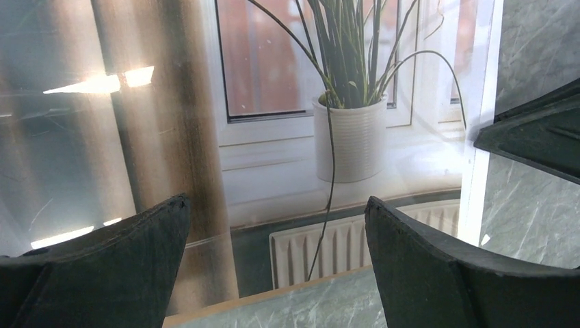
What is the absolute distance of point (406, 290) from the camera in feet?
0.31

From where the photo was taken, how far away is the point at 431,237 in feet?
0.30

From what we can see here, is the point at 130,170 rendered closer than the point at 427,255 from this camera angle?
No

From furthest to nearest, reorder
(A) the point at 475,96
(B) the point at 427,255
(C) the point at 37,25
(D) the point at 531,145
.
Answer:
(A) the point at 475,96, (D) the point at 531,145, (C) the point at 37,25, (B) the point at 427,255

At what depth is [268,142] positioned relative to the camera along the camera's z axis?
6.27 inches

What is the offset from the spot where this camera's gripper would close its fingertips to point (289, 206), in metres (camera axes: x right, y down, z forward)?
(0.006, 0.006, 0.023)

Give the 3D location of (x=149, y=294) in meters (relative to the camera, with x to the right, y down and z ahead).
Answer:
(-0.050, 0.046, 0.106)

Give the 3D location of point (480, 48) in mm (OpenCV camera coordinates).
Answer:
(122, -75, 186)

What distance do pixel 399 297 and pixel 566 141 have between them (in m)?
0.15

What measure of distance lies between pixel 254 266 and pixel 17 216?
118mm

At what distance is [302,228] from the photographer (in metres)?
0.18

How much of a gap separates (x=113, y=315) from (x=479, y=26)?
0.23 m

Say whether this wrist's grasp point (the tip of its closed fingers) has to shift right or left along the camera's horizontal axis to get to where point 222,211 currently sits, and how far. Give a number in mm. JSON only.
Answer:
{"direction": "left", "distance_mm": 30}

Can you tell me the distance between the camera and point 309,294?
0.653 ft

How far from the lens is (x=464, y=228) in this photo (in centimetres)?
22.6

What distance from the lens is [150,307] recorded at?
107mm

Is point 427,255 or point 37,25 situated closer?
point 427,255

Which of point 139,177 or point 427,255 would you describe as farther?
point 139,177

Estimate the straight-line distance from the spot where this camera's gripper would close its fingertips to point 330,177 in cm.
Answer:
4.2

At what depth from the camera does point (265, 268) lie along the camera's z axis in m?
0.18

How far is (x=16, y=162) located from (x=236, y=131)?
0.10 m

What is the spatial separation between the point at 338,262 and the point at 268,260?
4.9 centimetres

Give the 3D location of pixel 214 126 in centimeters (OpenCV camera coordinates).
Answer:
(-3.8, -2.0, 14.9)

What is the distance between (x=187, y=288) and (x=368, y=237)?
0.10m

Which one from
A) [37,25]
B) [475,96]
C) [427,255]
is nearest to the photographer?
[427,255]

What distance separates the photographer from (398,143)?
185 mm

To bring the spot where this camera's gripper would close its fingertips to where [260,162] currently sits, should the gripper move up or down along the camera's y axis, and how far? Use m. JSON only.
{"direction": "up", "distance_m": 0.019}
